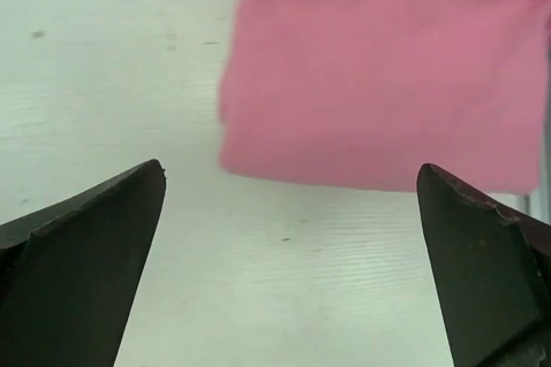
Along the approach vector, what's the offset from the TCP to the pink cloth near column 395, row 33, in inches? 8
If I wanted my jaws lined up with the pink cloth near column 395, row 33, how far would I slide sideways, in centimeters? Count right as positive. 8
